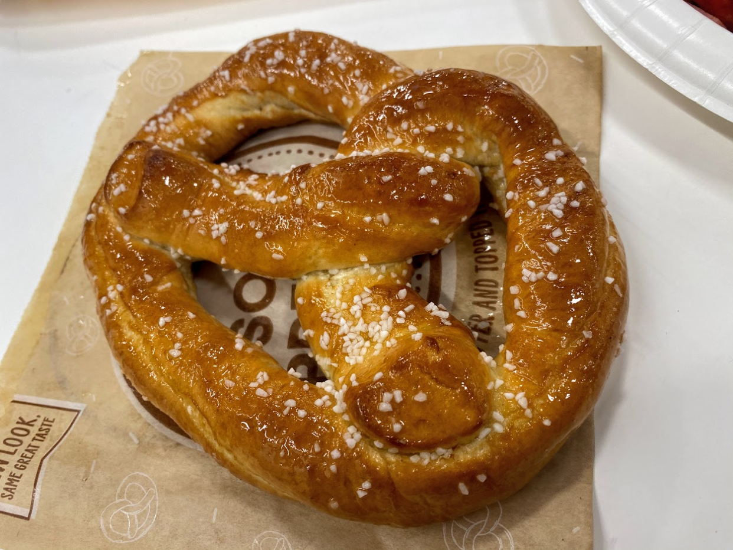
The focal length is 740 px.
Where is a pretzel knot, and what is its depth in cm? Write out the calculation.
Position in the image: (366, 303)
Opposite edges: (109, 171), (600, 387)
Apparent size = √((600 - 109)² + (387 - 171)²) = 536 px
Physical size ≈ 14.0 cm
Depth = focal length · physical size / apparent size = 740 · 14.0 / 536 = 19.3 cm
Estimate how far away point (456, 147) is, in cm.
19.8
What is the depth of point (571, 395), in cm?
17.3
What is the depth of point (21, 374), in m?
0.227
